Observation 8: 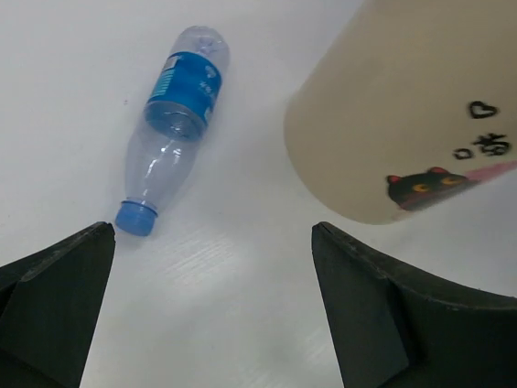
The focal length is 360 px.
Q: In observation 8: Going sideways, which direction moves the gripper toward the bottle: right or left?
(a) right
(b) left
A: b
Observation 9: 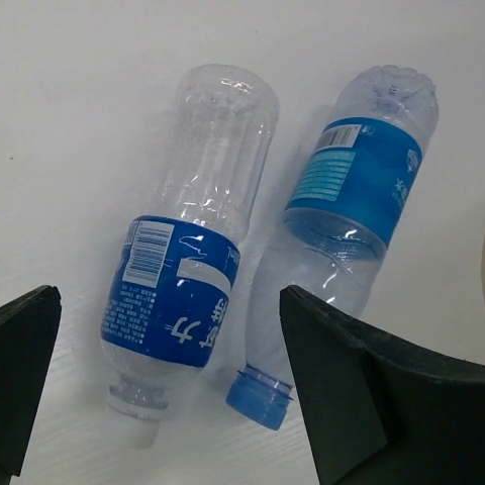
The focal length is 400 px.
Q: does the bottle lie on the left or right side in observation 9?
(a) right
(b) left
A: a
